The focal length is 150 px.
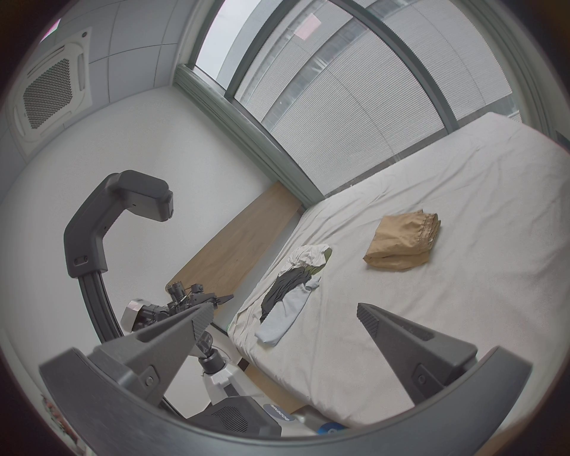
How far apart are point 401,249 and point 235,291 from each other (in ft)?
3.59

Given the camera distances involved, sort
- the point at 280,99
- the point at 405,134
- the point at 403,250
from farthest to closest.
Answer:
the point at 280,99
the point at 405,134
the point at 403,250

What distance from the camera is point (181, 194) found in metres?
1.13

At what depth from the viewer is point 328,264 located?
0.74m

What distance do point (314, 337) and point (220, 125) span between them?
6.818 feet

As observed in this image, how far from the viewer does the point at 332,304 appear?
52.8 centimetres

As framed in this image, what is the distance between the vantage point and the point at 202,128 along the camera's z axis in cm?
140.4

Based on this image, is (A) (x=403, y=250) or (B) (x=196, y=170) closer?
(A) (x=403, y=250)

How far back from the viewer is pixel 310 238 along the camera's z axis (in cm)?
110.5

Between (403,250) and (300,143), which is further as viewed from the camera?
(300,143)

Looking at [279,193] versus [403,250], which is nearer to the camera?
[403,250]

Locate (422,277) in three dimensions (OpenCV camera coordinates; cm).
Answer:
(39.3, 13.8, 33.4)

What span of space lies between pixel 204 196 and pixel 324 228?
3.395 ft

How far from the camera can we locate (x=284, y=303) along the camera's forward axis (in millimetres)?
695

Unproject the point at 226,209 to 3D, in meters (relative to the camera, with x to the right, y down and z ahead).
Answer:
(-0.521, -0.172, 1.328)

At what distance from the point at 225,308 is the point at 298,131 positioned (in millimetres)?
1678

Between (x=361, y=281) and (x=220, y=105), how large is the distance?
194.8 centimetres

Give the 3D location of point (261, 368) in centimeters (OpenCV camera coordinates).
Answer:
(-10.1, 59.9, 51.3)

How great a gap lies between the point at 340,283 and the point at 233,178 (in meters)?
1.36

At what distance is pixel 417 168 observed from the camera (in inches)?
27.87

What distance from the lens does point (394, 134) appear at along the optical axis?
0.95 metres

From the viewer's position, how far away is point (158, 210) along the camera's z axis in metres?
0.21

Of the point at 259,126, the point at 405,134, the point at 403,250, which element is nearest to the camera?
the point at 403,250
